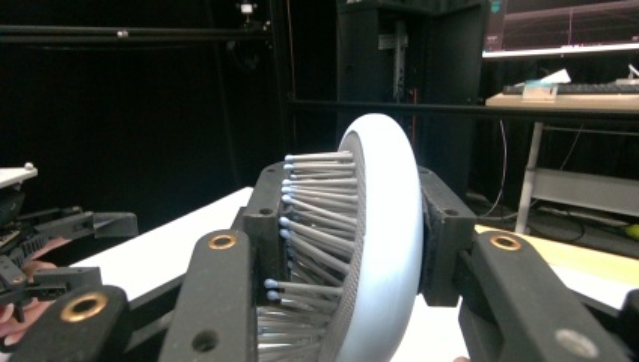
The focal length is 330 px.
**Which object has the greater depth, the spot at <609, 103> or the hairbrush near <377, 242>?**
the spot at <609, 103>

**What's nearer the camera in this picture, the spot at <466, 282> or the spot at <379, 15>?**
the spot at <466, 282>

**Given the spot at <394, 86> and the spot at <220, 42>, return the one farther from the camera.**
the spot at <394, 86>

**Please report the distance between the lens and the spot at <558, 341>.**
approx. 4.8 centimeters

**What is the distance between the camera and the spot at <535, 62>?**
approx. 145.1 centimeters

